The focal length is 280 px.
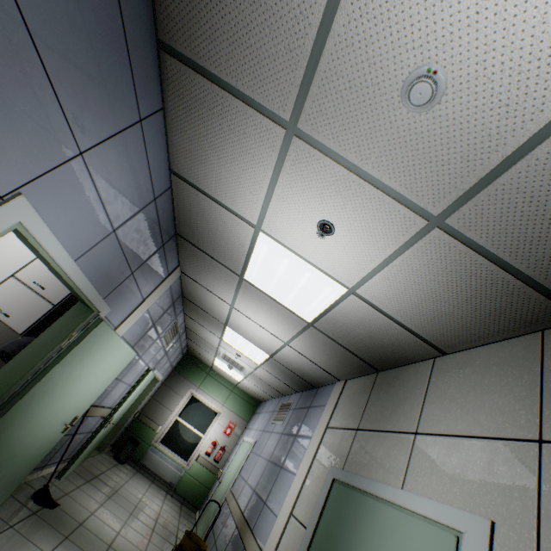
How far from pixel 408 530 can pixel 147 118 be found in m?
3.26

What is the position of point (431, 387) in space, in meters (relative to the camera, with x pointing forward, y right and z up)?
(2.33, 1.32, -0.95)

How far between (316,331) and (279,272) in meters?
0.99

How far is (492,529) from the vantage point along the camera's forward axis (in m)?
1.35

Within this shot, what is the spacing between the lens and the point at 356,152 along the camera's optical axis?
153 cm

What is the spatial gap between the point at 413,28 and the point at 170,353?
7688mm

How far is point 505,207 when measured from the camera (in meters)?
1.35

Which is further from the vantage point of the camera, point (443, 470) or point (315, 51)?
point (443, 470)

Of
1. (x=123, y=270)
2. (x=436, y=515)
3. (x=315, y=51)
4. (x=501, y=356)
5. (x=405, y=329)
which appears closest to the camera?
(x=315, y=51)

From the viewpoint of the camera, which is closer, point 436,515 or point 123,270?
point 436,515

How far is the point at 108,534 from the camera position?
4.01 m

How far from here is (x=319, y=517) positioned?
2.61 m

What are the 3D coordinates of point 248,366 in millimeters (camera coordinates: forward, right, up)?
(6312, -621, -2081)

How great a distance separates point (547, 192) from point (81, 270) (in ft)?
9.92

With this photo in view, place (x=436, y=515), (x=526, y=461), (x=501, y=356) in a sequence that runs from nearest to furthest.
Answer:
(x=526, y=461)
(x=436, y=515)
(x=501, y=356)

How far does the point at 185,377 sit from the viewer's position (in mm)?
9031

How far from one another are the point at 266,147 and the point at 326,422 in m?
3.45

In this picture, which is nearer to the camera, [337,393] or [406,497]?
[406,497]

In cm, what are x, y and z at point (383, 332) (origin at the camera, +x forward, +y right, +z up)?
(264, 104, -55)

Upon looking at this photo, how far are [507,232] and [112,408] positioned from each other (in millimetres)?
6535

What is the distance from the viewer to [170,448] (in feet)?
26.9

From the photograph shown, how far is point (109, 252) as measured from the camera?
252 centimetres

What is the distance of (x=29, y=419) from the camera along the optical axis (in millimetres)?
2732
